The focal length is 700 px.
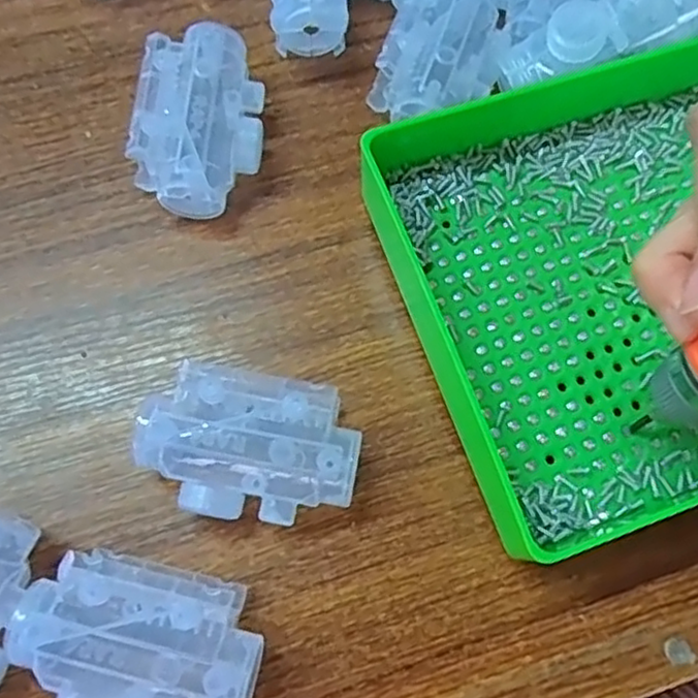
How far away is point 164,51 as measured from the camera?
0.255 metres

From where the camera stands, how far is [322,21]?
265 mm

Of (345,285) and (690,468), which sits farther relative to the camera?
(345,285)

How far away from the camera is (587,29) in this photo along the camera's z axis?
250 mm

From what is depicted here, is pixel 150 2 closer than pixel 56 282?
No

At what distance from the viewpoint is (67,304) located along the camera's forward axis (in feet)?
0.833

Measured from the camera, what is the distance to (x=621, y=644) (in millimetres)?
225

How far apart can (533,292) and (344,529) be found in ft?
0.346

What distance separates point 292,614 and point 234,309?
0.107 meters

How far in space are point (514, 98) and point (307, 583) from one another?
188mm

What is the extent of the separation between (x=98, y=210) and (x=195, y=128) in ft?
0.170

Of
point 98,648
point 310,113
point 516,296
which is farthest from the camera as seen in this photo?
point 310,113

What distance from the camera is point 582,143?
26.6cm

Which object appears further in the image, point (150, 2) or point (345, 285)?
point (150, 2)

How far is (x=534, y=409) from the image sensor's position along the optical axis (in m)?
0.236

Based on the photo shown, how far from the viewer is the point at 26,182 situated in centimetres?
26.8

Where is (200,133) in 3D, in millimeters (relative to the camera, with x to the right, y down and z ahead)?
(-53, -76, 248)

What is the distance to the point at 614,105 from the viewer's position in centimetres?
27.0

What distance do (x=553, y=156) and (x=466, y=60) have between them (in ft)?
0.161

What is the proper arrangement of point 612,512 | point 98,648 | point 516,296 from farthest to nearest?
point 516,296
point 612,512
point 98,648

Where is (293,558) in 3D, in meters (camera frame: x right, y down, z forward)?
(-0.018, 0.069, 0.230)

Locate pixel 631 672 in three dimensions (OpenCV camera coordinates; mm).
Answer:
(90, 103, 222)

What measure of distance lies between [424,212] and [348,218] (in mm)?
31
